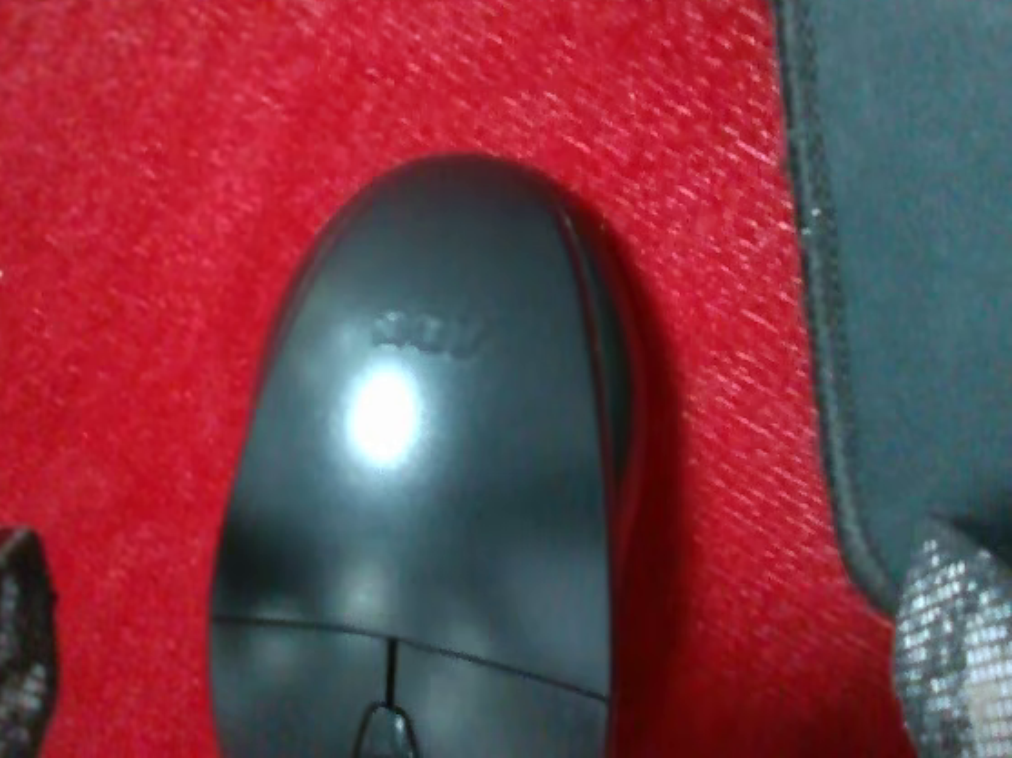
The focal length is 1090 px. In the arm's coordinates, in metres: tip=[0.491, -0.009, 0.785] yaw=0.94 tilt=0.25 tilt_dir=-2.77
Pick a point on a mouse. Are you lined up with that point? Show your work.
Mouse: at (431, 468)
Spot straight below the gripper: (492, 543)
Offset right in the picture ≈ -0.008 m
Offset up in the picture ≈ 0.009 m
Picture right, in the arm's axes = (cos(yaw), sin(yaw)) = (cos(0.94), sin(0.94)) = (0.590, 0.808)
Picture up, in the arm's axes = (-sin(yaw), cos(yaw)) = (-0.808, 0.590)
Move = offset right · picture right + offset up · picture up = -0.008 · (0.590, 0.808) + 0.009 · (-0.808, 0.590) = (-0.012, -0.001) m
New position = tip + move = (0.491, -0.009) + (-0.012, -0.001) = (0.479, -0.010) m
Length of the move = √((-0.012)² + (-0.001)²) = 0.012 m
Lined up (within 0.02 m)? 0.012 < 0.02, so yes
